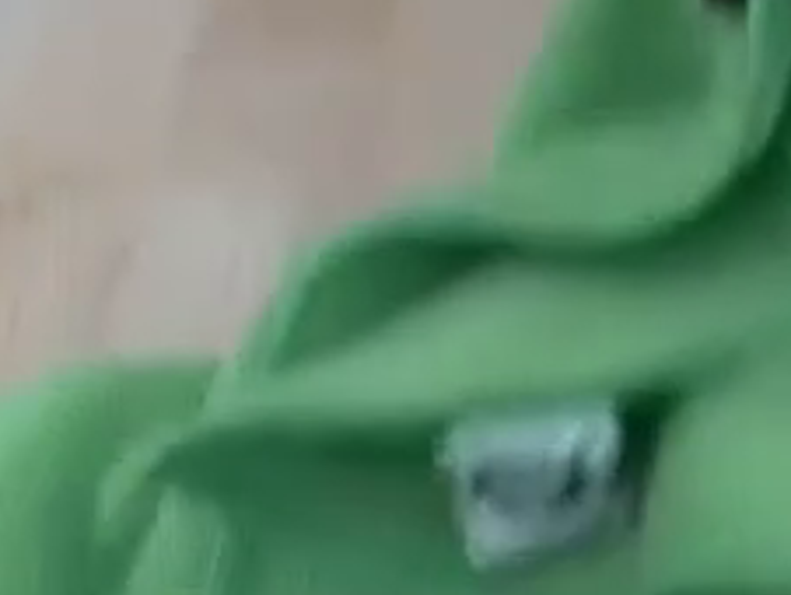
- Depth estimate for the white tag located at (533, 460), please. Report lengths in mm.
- Close to 139mm.
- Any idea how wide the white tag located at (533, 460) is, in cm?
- Looks like 2.1cm.
